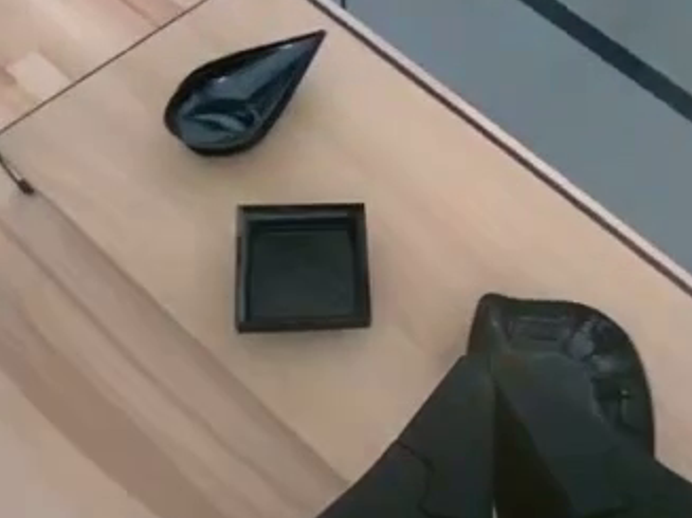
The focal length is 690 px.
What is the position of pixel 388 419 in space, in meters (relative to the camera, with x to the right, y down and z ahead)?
(0.021, 0.076, 0.325)

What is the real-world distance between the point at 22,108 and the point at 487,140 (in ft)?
0.950

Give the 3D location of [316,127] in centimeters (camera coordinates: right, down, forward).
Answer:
(-1.5, -7.4, 39.7)

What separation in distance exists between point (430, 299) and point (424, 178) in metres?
0.073

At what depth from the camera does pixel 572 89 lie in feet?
5.028

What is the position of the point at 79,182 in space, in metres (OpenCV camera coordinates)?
(-0.138, -0.040, 0.379)

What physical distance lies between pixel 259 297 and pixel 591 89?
4.605ft

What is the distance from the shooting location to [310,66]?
0.394 meters

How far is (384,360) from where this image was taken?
1.109 feet

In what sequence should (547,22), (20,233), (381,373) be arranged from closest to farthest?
(381,373), (20,233), (547,22)

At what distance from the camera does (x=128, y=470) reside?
1.178 ft

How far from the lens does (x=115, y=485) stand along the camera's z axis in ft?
1.168

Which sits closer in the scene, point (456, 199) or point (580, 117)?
point (456, 199)

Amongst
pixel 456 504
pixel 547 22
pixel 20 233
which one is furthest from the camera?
pixel 547 22

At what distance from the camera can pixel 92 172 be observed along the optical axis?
15.04 inches

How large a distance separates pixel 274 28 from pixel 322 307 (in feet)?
0.633

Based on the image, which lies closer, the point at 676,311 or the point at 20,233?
the point at 676,311

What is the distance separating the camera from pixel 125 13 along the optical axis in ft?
1.612

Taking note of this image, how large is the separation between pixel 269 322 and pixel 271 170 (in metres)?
0.096

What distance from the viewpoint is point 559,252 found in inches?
14.38

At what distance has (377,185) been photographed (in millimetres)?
381

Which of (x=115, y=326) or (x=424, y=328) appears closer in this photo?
(x=424, y=328)

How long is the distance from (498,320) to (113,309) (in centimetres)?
21.3
